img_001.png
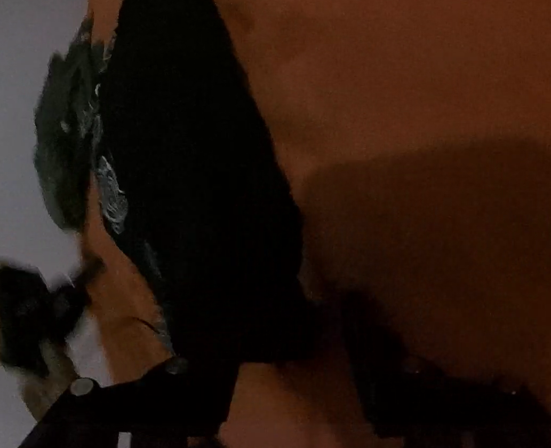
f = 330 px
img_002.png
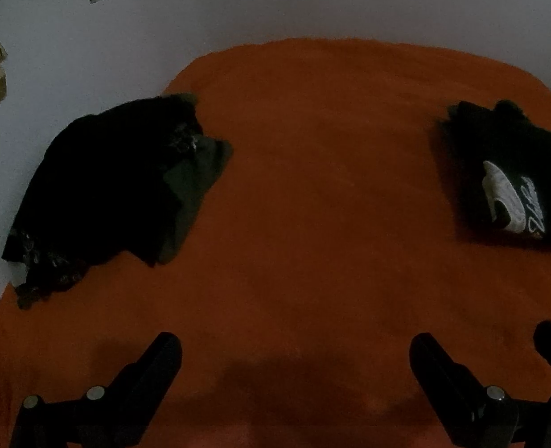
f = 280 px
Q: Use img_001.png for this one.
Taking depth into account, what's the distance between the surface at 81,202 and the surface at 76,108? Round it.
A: About 20 cm, straight-line.
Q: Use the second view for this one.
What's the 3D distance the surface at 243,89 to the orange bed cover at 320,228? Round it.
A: They're about 45 cm apart.
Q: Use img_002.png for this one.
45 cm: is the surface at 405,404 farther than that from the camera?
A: No
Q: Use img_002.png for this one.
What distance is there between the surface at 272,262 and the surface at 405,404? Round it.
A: About 20 cm.
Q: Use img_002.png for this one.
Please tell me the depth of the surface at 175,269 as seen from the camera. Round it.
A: Looks like 32 cm.
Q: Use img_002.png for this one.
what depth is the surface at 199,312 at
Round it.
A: Roughly 28 cm.
